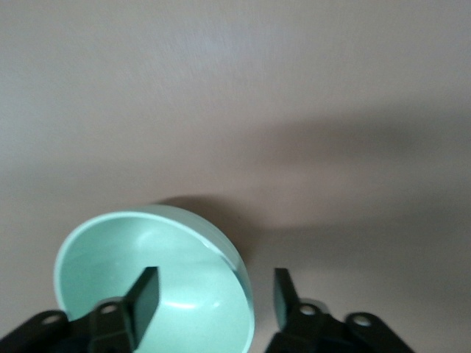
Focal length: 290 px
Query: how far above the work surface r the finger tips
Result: 5.5 cm.
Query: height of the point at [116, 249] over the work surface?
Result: 2.7 cm.
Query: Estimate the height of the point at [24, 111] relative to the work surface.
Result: 0.0 cm.
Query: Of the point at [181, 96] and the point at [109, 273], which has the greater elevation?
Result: The point at [109, 273].
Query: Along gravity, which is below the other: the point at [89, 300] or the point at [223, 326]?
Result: The point at [223, 326].
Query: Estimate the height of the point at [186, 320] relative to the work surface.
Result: 2.2 cm.
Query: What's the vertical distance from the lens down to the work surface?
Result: 19.1 cm.
